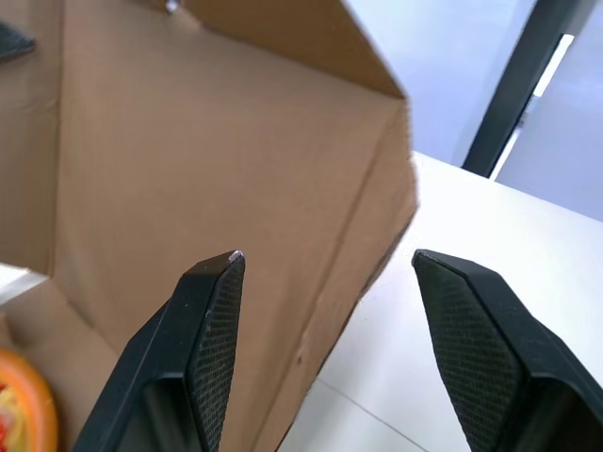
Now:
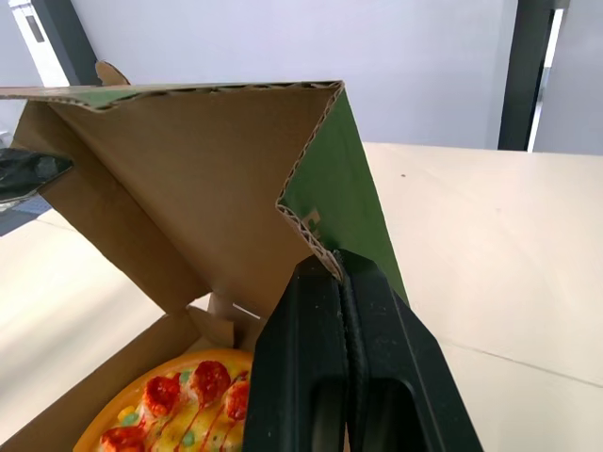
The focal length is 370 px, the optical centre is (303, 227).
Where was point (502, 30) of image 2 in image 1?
[504, 40]
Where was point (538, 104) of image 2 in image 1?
[516, 130]
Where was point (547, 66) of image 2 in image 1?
[537, 94]
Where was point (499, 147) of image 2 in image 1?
[464, 166]
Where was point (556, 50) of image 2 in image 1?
[552, 80]
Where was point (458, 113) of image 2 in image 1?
[434, 116]
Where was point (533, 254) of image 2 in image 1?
hidden
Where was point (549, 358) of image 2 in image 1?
[434, 433]
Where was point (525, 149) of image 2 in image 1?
[488, 176]
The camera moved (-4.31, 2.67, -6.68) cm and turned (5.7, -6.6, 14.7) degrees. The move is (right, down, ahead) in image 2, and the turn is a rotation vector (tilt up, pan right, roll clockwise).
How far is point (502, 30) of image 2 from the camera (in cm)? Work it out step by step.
In image 1: (504, 40)
Lens distortion: small
Corrected for the turn = (504, 40) rotated by (-5.7, 6.6, -14.7) degrees = (498, 24)
Parallax in y = 24 − 30 = -6 px, too small to triangulate
Depth ≈ 62.8 cm
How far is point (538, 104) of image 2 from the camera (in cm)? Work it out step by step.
In image 1: (516, 130)
Lens distortion: small
Corrected for the turn = (516, 130) rotated by (-5.7, 6.6, -14.7) degrees = (540, 105)
Parallax in x = 540 − 538 = 2 px, too small to triangulate
Depth ≈ 66.8 cm
